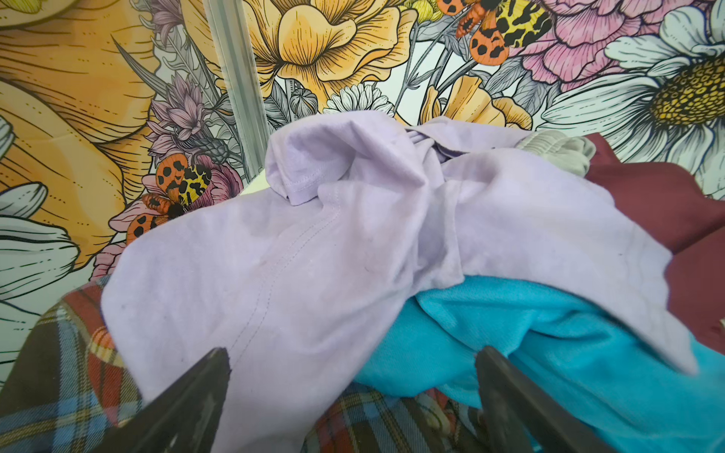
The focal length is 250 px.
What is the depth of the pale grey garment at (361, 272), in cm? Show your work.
Actual size ≈ 28.7 cm
Edges: (107, 323), (628, 219)
Size in pixels = √((628 − 107)² + (323 − 219)²) = 531 px
Distance = focal length × actual size / size in pixels = 250 × 28.7 / 531 = 13.5 cm
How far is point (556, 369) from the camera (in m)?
0.115
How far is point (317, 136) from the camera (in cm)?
17.6
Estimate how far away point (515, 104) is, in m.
0.371
